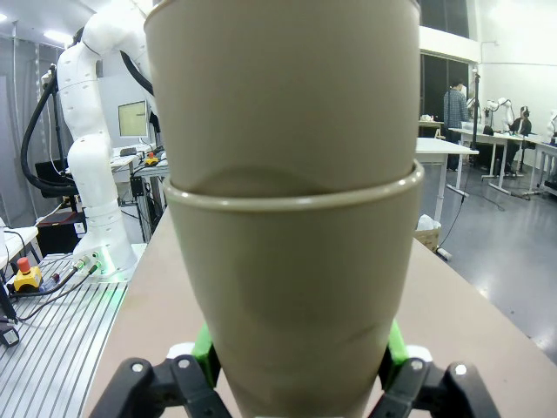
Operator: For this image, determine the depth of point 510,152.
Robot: Close to 399.8 centimeters.
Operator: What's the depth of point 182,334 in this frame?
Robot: Estimated at 41.5 centimeters.
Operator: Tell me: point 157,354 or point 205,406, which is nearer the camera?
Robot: Closer: point 205,406
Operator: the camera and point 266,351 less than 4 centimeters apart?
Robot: No.
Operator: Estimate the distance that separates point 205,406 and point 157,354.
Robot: Around 36.0 centimeters, point to point.
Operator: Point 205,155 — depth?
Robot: Around 6.2 centimeters.
